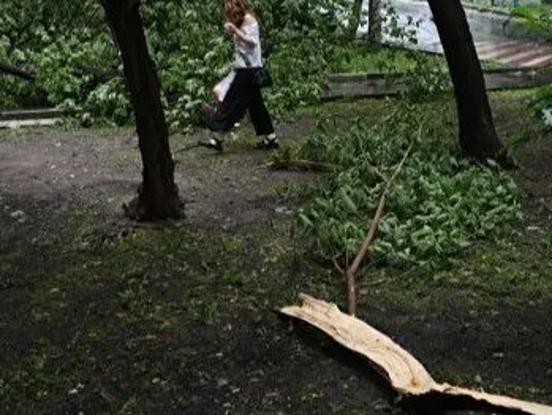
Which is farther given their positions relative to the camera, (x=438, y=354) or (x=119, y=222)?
(x=119, y=222)

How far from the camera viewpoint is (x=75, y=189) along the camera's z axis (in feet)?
31.9

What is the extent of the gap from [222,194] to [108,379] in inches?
161

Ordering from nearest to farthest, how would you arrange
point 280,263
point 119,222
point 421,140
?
point 280,263
point 119,222
point 421,140

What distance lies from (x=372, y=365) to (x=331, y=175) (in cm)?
474

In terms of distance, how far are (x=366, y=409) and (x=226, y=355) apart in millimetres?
1089

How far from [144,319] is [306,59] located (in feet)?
36.5

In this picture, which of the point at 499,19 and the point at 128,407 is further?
the point at 499,19

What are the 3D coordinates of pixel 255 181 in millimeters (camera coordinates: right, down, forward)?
(-190, -243, 9546)

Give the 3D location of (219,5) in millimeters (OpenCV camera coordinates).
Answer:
(-946, -3363, 17129)

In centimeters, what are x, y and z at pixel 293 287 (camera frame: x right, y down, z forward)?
(11, 48, 619)

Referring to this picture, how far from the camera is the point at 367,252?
6716 mm

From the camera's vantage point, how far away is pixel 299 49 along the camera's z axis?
662 inches

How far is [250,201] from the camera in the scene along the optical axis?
28.5ft

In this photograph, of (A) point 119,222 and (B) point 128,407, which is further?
(A) point 119,222

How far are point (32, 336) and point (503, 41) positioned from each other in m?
21.7

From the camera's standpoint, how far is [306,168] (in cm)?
989

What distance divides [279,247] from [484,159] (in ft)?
9.94

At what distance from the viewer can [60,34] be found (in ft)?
58.4

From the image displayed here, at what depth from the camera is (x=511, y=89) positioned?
52.3 ft

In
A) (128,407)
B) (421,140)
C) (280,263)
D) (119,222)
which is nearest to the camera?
(128,407)

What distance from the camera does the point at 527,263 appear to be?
6.48 metres

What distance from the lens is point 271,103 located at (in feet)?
46.8
